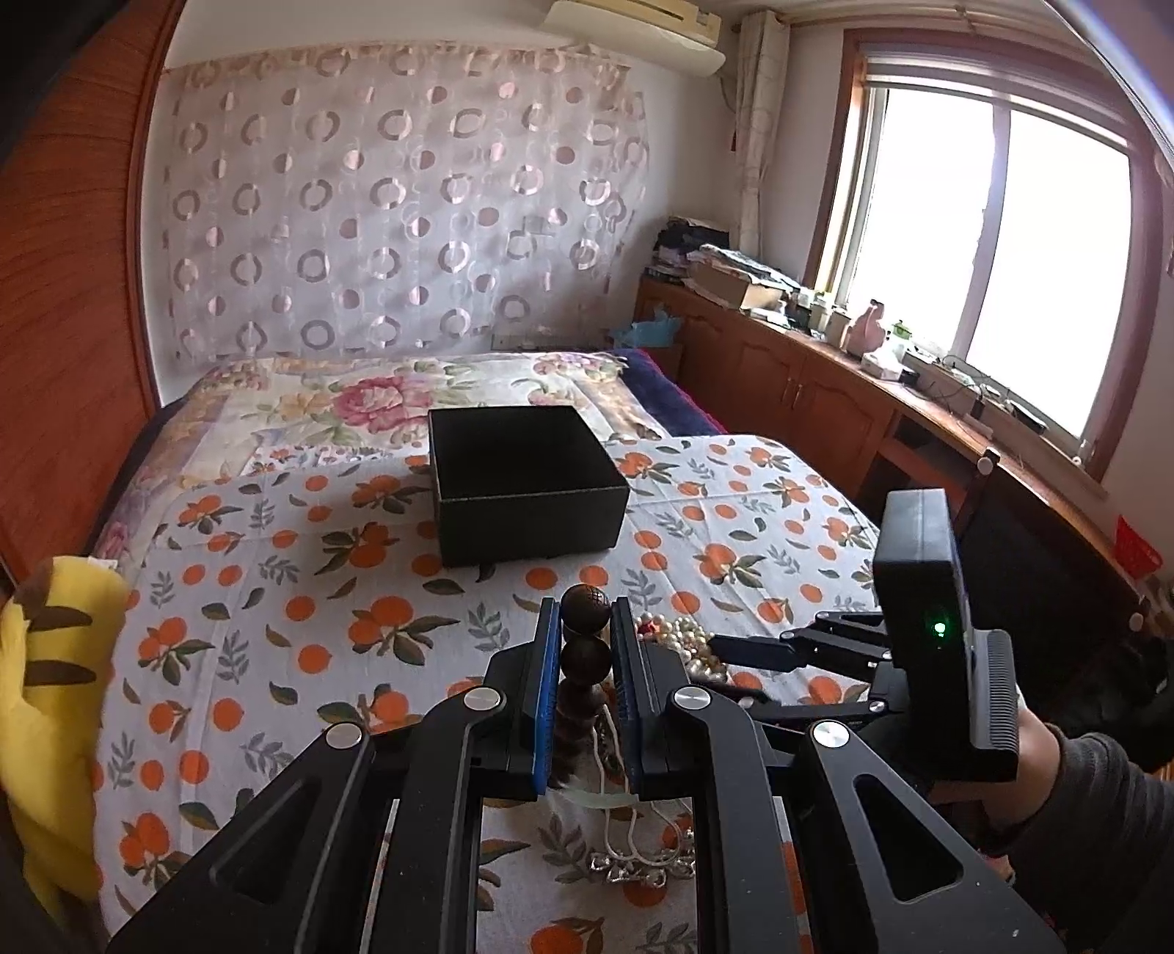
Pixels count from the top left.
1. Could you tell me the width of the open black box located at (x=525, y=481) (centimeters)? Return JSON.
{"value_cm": 15}
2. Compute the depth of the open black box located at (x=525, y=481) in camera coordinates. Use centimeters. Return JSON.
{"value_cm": 37}
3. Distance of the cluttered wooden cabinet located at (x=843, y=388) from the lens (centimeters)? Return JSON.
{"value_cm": 127}
